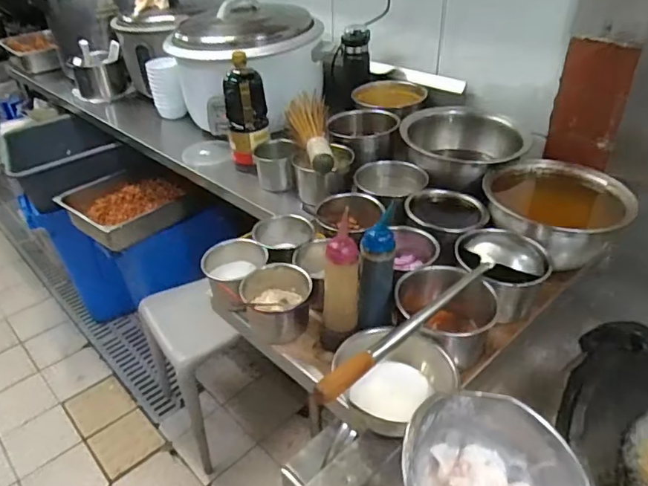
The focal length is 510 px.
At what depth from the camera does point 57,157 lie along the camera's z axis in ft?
6.436

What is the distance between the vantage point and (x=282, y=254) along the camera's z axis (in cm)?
97.3

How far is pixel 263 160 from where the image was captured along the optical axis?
1.253 metres

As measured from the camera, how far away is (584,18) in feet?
3.691

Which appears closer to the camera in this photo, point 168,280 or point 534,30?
point 534,30

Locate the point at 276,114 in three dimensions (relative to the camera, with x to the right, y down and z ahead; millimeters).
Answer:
(-135, -364, 1448)

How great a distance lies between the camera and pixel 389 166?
1.148 metres

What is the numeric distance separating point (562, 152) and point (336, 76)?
0.707m

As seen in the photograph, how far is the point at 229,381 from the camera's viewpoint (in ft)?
6.386

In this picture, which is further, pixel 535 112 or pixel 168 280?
pixel 168 280

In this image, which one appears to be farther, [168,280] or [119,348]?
[119,348]

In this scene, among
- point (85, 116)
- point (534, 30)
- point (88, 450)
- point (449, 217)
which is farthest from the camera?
point (85, 116)

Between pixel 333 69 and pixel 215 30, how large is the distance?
375 millimetres

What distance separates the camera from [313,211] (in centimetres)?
106.6

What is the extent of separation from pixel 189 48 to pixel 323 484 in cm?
115.3

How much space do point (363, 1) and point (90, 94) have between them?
105.3cm

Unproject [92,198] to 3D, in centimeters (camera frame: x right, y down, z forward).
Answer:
(-77.3, -14.8, 167.3)

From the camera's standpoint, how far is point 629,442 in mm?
652

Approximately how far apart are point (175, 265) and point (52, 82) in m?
1.216

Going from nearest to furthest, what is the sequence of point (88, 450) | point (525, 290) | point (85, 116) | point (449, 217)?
1. point (525, 290)
2. point (449, 217)
3. point (88, 450)
4. point (85, 116)

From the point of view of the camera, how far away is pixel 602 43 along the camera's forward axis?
1.121 metres

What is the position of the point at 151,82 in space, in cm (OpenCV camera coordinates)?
(-55.7, -51.6, 162.5)

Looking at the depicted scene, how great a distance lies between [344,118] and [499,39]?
43.0 cm
